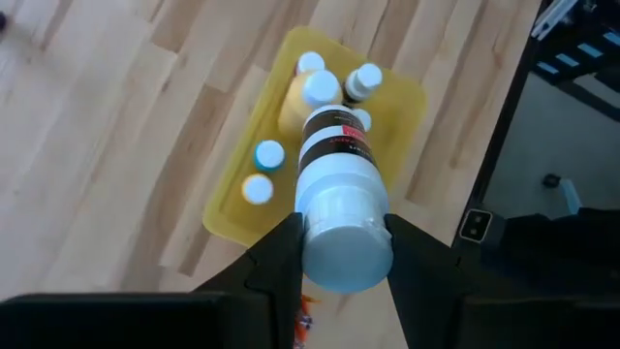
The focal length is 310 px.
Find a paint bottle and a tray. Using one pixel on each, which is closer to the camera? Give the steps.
Paint bottle: pixel (341, 194), depth ≈ 10.1 cm
Tray: pixel (392, 102), depth ≈ 43.9 cm
Depths: 10.1 < 43.9
Closer to the camera: paint bottle
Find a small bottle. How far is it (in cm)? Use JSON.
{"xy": [362, 82], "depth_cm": 33.2}
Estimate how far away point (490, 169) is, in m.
0.47
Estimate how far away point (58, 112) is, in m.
0.37
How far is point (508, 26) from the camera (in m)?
0.49
